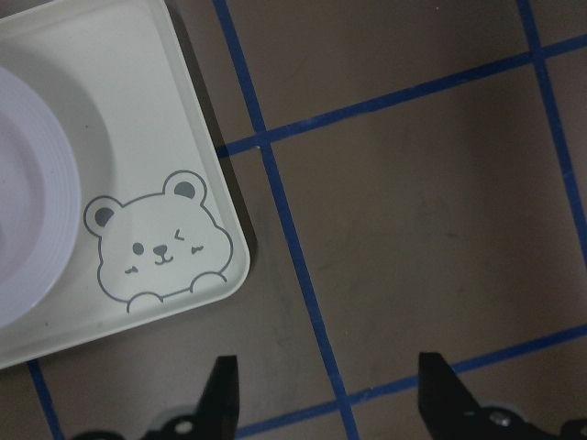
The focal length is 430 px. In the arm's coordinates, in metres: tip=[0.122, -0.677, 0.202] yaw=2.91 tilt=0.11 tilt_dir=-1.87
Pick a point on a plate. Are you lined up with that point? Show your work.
Plate: at (39, 179)
Spot straight below the gripper: (309, 288)
Error right in the image ~ -0.218 m
Error up in the image ~ 0.098 m
Image right, in the arm's axes = (cos(yaw), sin(yaw)) = (cos(2.91), sin(2.91)) = (-0.973, 0.230)
Image up, in the arm's axes = (-sin(yaw), cos(yaw)) = (-0.230, -0.973)
Move = error right * image right + error up * image up = -0.218 * (-0.973, 0.230) + 0.098 * (-0.230, -0.973) = (0.190, -0.145) m
Goal = tip + move = (0.122, -0.677) + (0.190, -0.145) = (0.312, -0.822) m
Distance to move = sqrt(0.190**2 + (-0.145)**2) = 0.239 m
Lined up (within 0.02 m)? 0.239 >= 0.02, so no
